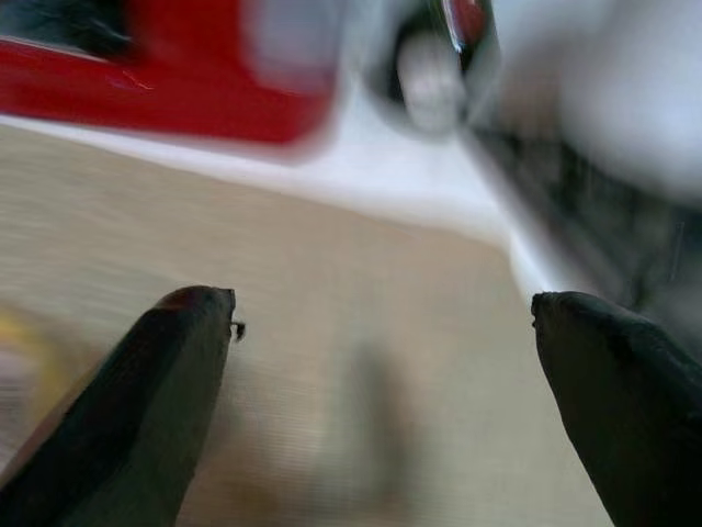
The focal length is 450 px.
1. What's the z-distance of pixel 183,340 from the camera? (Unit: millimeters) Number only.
71
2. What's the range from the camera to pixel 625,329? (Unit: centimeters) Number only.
7
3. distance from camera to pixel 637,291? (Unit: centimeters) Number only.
27
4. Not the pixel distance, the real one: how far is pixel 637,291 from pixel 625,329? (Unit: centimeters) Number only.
24
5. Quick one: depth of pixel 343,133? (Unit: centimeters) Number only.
36
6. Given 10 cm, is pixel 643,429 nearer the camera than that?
yes
